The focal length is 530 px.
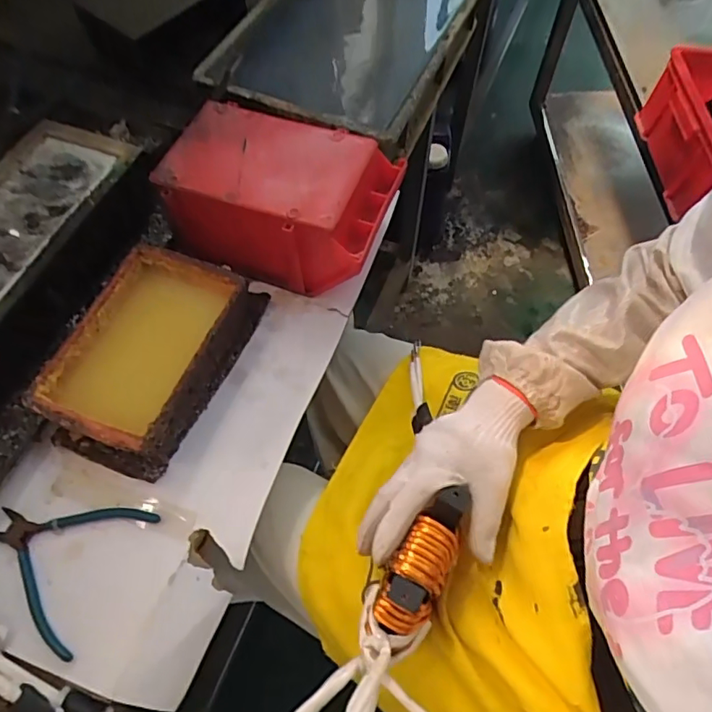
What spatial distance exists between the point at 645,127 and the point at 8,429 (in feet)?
3.88

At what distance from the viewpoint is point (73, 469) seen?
515 millimetres

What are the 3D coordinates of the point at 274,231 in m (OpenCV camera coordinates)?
(-0.081, -0.124, 0.524)

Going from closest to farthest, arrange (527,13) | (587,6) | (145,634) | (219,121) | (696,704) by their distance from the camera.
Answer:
(696,704) < (145,634) < (219,121) < (587,6) < (527,13)

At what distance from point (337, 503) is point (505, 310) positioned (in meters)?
1.15

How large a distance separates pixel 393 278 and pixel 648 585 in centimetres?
124.1

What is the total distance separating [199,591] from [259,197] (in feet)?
1.23

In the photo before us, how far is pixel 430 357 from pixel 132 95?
2.185 feet

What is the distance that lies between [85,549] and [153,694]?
0.14 meters

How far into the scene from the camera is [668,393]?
0.867 feet

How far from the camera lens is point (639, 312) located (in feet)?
1.37

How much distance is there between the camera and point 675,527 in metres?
0.23

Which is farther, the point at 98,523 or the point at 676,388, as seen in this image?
the point at 98,523

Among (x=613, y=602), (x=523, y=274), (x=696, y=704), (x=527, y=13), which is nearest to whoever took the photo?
(x=696, y=704)

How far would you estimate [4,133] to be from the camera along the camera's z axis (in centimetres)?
74.4

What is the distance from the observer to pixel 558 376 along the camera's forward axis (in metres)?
0.42

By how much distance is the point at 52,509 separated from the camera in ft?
1.64

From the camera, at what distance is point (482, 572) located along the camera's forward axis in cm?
42.8

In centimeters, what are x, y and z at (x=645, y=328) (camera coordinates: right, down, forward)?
(22.9, -2.1, 41.7)

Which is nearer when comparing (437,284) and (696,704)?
(696,704)

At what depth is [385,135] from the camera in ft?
2.14

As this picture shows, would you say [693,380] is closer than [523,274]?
Yes

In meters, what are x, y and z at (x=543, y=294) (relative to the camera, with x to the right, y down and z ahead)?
(0.557, -0.184, 1.562)
